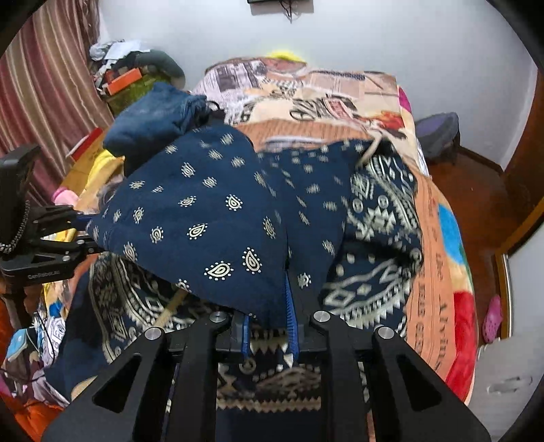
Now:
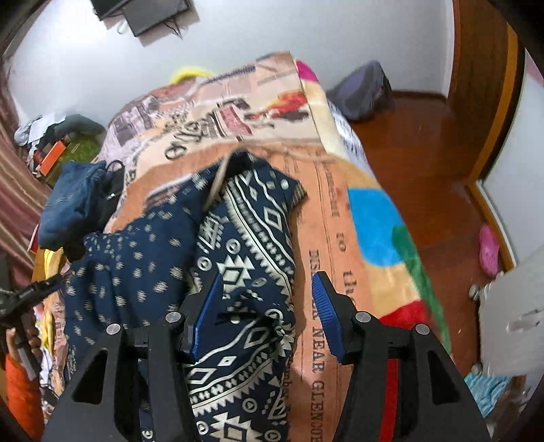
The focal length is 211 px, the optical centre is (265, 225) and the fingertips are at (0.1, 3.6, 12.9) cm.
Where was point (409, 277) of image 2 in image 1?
[468, 277]
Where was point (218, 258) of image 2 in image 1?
[370, 206]
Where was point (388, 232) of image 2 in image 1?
[457, 244]
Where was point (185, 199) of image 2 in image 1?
[343, 153]
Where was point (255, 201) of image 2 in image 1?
[393, 179]
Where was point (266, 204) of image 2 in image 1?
[402, 184]
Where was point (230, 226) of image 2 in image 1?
[378, 187]
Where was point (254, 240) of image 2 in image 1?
[398, 203]
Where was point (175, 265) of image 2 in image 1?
[344, 196]
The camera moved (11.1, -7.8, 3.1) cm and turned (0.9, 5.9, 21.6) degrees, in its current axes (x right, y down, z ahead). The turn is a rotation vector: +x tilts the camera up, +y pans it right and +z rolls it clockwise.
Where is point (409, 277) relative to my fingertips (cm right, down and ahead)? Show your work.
Match in image 1: (468, 277)
Lens distortion: too large to triangulate
Depth ~ 16.2 cm
Right of the camera ~ 13.8 cm
Down from the camera ~ 5.1 cm
Offset = (right, down, depth) - fingertips = (13.8, 5.1, 16.2) - (0.1, 3.6, 12.9) = (13.7, 1.5, 3.3) cm
Between the fingers? no
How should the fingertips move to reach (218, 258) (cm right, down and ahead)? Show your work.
Match in image 1: (370, 206)
Lens distortion: too large to triangulate
Depth ~ 17.2 cm
Right of the camera = (x - centre x) * depth / focal length = (218 - 265) * 17.2 / 211 = -3.8 cm
Down from the camera = (y - centre y) * depth / focal length = (258 - 225) * 17.2 / 211 = 2.7 cm
Offset = (right, down, depth) - fingertips = (-3.8, 2.7, 17.2) - (0.1, 3.6, 12.9) = (-3.9, -0.9, 4.3) cm
Between the fingers? no
